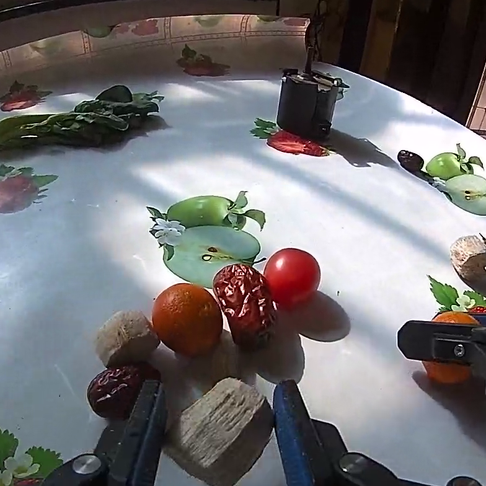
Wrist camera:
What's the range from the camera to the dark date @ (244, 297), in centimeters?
17.7 cm
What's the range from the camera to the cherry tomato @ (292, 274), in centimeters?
18.9 cm
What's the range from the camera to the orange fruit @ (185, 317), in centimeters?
16.6 cm
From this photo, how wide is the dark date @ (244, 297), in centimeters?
2.4 cm
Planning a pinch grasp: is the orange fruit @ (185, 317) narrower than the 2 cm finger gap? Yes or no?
no
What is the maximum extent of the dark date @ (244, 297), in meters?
0.043 m
